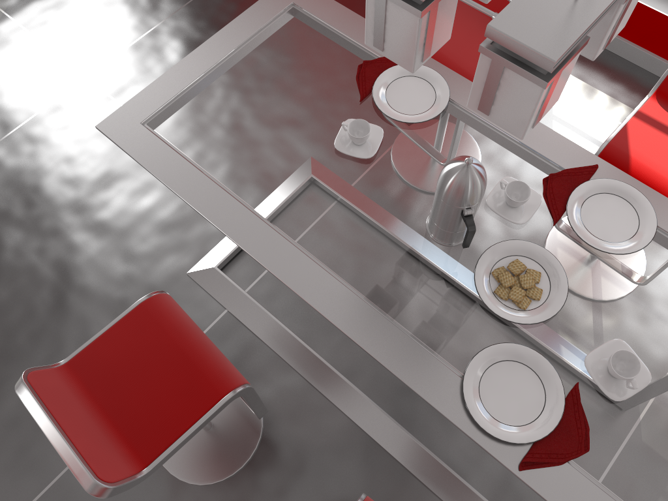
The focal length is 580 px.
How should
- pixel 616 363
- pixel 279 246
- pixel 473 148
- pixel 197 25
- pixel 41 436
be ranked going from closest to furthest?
1. pixel 616 363
2. pixel 279 246
3. pixel 473 148
4. pixel 41 436
5. pixel 197 25

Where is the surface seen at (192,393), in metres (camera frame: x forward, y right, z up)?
(1.53, -0.37, -0.38)

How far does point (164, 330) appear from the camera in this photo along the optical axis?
63.3 inches

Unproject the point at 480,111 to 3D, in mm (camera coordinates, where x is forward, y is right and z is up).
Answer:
(859, 218, 206)

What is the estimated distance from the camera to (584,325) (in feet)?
4.30

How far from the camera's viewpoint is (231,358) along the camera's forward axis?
7.64 feet

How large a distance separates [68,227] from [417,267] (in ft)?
6.16

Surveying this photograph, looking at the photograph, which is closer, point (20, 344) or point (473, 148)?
point (473, 148)

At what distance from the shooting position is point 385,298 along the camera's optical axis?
1.35 meters

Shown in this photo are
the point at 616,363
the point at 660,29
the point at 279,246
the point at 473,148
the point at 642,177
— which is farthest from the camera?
the point at 660,29

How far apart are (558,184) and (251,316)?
135cm

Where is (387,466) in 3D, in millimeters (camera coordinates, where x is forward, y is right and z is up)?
(2129, 198, -794)

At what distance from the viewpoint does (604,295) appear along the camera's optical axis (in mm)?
1341

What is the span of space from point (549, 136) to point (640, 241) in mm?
365

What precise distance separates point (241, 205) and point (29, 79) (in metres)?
2.21

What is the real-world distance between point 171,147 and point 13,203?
1539 mm

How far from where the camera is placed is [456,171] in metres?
1.20

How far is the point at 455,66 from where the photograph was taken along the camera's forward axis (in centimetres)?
201

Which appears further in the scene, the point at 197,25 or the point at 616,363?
the point at 197,25

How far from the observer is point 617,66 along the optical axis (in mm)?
2960

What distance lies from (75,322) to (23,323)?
8.7 inches

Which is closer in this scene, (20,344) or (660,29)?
(20,344)

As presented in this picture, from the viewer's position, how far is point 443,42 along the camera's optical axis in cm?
92
